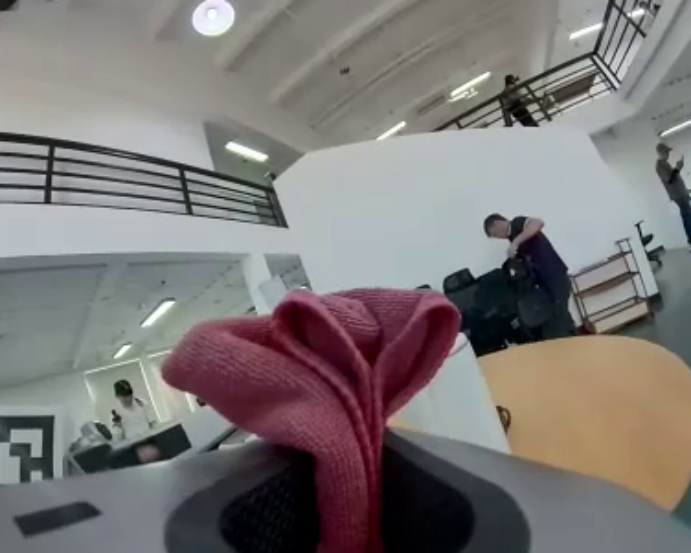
The estimated depth of the surface at (226, 92) from the camera is 4.3 metres.
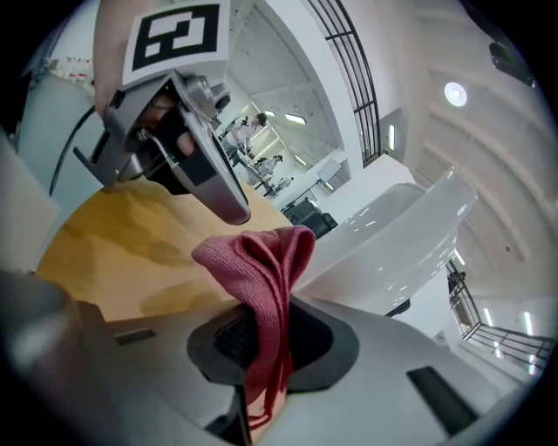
The estimated depth of the surface at (316, 208) from the camera is 2.5 metres.
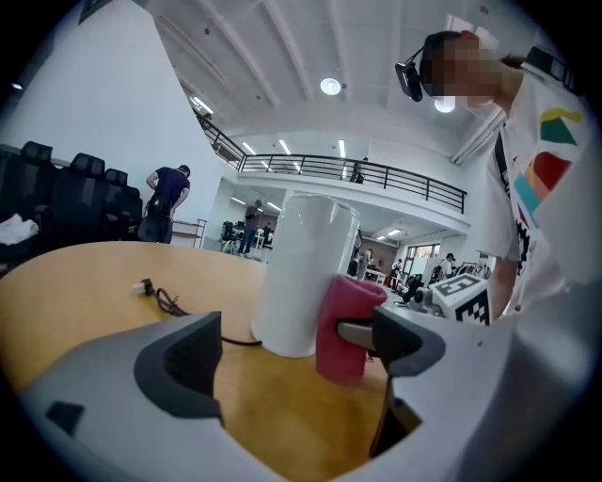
The estimated depth of the surface at (186, 199) from the camera is 2.2 metres.
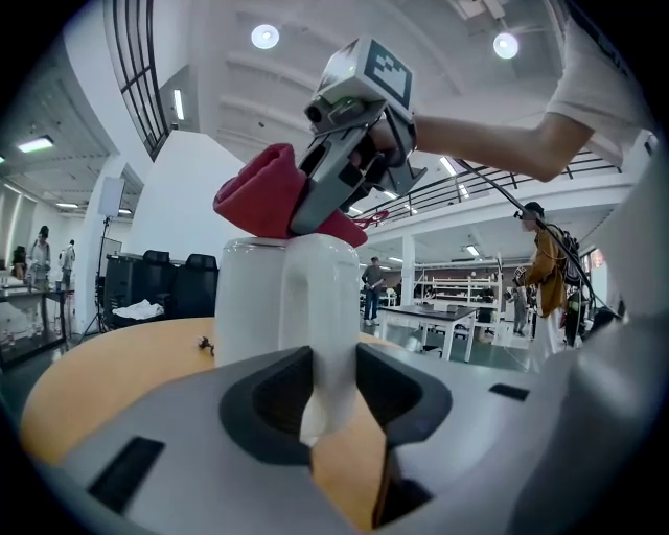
The estimated depth of the surface at (234, 233) from the camera is 2.5 metres.
